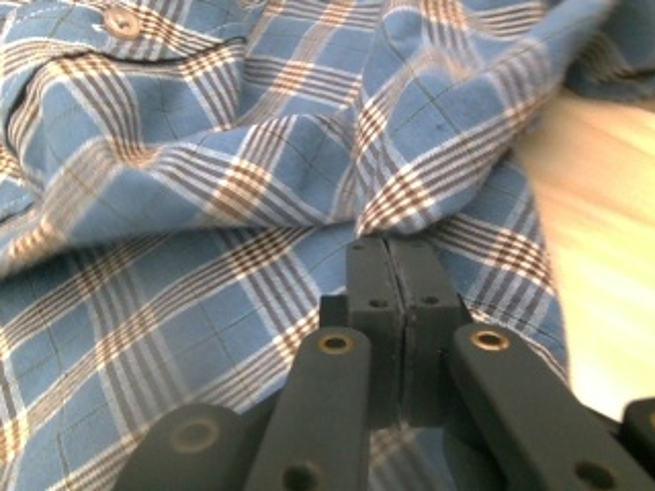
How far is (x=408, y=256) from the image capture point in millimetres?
97

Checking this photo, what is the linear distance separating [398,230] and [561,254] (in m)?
0.055

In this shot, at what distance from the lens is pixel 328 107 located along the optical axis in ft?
0.563

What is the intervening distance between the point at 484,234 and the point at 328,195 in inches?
1.89

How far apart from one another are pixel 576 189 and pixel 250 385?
117mm

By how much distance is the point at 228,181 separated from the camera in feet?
0.392

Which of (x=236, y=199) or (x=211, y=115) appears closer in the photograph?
(x=236, y=199)

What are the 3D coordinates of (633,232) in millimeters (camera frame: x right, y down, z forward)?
(92, -4, 130)

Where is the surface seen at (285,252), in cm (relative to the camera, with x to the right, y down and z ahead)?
(-1.3, 0.2, 13.7)

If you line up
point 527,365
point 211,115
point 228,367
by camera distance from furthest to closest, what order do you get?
point 211,115 > point 228,367 > point 527,365

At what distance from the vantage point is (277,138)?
128 mm

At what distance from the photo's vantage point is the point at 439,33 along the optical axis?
14.8 centimetres

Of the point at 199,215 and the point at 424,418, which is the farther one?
the point at 199,215

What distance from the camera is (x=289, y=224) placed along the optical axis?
13.5 cm

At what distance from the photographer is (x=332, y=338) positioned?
7.2cm

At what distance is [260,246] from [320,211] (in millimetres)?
22

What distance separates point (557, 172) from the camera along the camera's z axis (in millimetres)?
144

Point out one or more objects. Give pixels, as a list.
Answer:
- shirt (166, 154)
